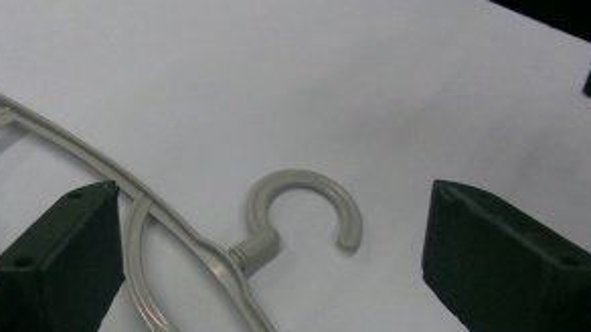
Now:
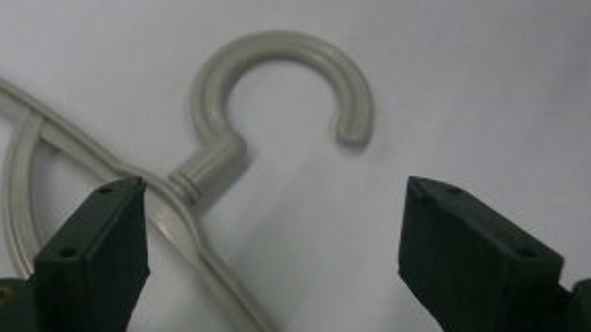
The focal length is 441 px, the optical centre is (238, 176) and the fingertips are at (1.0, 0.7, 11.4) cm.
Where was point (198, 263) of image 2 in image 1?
[244, 306]
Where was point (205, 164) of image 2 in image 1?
[253, 246]
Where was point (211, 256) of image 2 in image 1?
[254, 303]
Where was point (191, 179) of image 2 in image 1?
[244, 253]
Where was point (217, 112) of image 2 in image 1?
[263, 214]
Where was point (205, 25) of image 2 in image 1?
[258, 158]
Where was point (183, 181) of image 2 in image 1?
[239, 253]
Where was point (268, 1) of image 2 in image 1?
[300, 149]
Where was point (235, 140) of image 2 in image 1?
[273, 234]
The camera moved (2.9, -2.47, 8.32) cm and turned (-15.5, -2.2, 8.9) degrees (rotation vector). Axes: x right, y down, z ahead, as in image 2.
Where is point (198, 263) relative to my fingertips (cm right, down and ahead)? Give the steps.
In image 1: (244, 306)
Lens distortion: small
Corrected for the turn = (244, 306) rotated by (15.5, 2.2, -8.9) degrees = (271, 180)
Shift in y = 180 − 263 = -83 px
Pixels from centre = 180 − 176 = 4 px
Depth = (focal length × move down − pixels from centre × move ahead) / shift = (441 × (-2.47) − 4 × 8.32) / (-83) = (-1089.27 − 33.28) / (-83) = -1122.55 / (-83) = 13.5 cm
Right of the camera = (x − centre x) × depth / focal length = (198 − 238) × 13.5 / 441 = -1.2 cm
Down from the camera = (y − centre y) × depth / focal length = (263 − 176) × 13.5 / 441 = 2.7 cm
From the fingertips = (right, down, depth) − fingertips = (-1.2, 2.7, 13.5) − (1.0, 0.7, 11.4) = (-2.2, 2.0, 2.1) cm
Between the fingers? no
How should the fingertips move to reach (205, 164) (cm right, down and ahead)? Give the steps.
In image 1: (253, 246)
Lens distortion: small
Corrected for the turn = (253, 246) rotated by (15.5, 2.2, -8.9) degrees = (271, 122)
Shift in x = 271 − 205 = 66 px
Pixels from centre = 271 − 238 = 33 px
Depth = (focal length × move right − pixels from centre × move ahead) / shift = (441 × 2.9 − 33 × 8.32) / 66 = (1278.9 − 274.56) / 66 = 1004.34 / 66 = 15.2 cm
Right of the camera = (x − centre x) × depth / focal length = (205 − 238) × 15.2 / 441 = -1.1 cm
Down from the camera = (y − centre y) × depth / focal length = (164 − 176) × 15.2 / 441 = -0.4 cm
From the fingertips = (right, down, depth) − fingertips = (-1.1, -0.4, 15.2) − (1.0, 0.7, 11.4) = (-2.1, -1.1, 3.8) cm
Between the fingers? no
